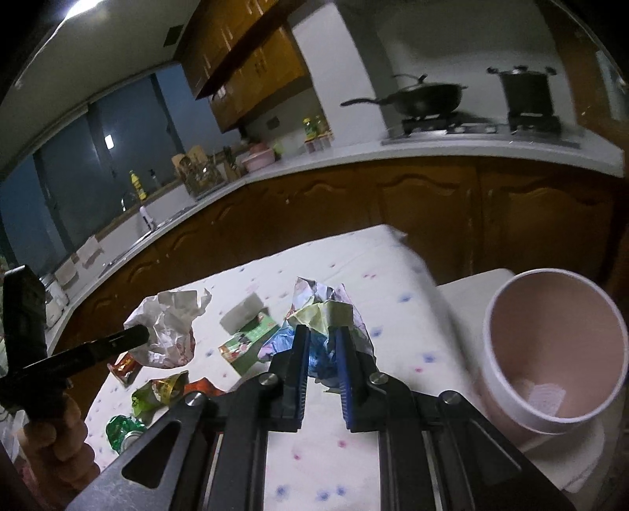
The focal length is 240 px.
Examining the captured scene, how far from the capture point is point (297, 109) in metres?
1.50

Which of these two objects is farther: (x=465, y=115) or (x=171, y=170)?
(x=171, y=170)

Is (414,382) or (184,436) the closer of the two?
(184,436)

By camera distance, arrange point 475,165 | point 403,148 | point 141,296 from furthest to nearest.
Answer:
point 141,296, point 403,148, point 475,165

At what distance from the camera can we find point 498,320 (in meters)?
0.23

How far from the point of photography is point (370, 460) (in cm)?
16.1

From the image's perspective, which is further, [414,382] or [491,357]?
[414,382]

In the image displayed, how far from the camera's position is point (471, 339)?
431 millimetres

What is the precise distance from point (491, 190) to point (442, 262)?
1.150 feet

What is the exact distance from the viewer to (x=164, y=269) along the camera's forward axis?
1.24 m

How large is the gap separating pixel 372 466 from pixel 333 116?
136.7cm

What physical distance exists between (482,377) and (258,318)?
0.990ft

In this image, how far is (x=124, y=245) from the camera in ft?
4.62

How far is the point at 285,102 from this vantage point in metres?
1.52

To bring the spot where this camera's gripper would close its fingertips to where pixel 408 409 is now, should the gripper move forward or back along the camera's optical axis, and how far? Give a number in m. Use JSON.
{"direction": "back", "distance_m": 0.069}

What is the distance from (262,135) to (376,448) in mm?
2294

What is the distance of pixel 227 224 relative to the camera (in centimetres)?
147.0

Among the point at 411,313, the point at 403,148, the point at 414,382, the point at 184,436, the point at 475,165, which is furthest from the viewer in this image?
the point at 403,148

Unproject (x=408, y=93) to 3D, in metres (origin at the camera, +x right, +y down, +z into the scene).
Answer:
(0.335, -0.664, 0.685)

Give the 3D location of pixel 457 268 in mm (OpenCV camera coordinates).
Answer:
(510, -9, 793)

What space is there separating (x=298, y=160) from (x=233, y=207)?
0.52m

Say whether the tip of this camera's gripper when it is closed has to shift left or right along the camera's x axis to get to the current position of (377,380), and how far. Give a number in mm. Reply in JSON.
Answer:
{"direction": "right", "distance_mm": 19}

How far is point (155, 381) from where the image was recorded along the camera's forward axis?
26.7 centimetres

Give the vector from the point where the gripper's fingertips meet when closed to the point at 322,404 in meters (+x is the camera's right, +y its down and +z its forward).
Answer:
(0.002, 0.105, 0.100)

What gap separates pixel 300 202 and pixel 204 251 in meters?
0.68

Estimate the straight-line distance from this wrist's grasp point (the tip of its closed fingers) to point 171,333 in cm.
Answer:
14.5

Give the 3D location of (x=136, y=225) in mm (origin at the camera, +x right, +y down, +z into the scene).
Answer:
(-1400, -349, 1442)
